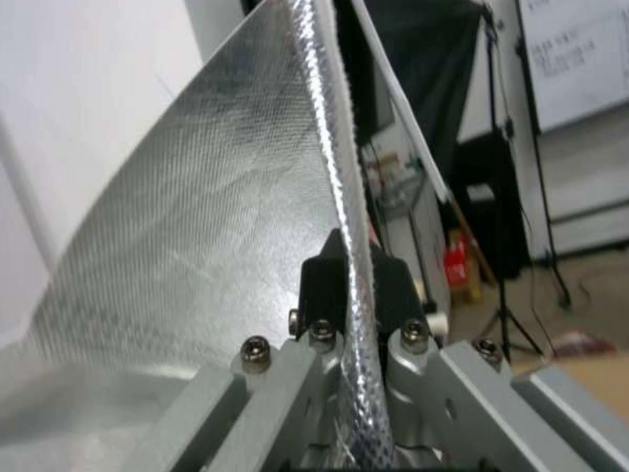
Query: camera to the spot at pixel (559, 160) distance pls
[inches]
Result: 88.9 in
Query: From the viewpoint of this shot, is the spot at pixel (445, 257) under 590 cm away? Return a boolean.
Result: true
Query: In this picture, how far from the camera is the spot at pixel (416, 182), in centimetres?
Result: 205.3 cm
